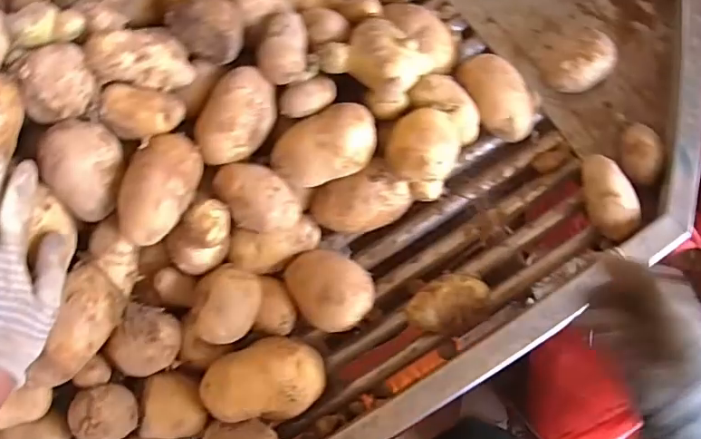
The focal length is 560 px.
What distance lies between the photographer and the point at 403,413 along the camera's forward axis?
0.42m

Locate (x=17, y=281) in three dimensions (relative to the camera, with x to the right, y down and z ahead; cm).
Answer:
(-24.1, 3.3, 35.2)

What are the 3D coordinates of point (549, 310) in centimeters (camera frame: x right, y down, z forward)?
(15.9, 6.6, 42.0)

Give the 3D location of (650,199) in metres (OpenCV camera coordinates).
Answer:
(0.264, -0.031, 0.446)

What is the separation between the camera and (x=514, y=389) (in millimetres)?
976

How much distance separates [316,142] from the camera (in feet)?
1.42

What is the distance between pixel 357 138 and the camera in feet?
1.43

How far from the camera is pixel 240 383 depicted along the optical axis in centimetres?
41.4

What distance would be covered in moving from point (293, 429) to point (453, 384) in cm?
15.6

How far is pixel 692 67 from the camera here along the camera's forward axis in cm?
44.8

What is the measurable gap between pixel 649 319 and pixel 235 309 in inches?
11.51

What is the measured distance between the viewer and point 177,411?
436 mm

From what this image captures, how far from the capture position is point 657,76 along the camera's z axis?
508 millimetres

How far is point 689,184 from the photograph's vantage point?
0.43 metres
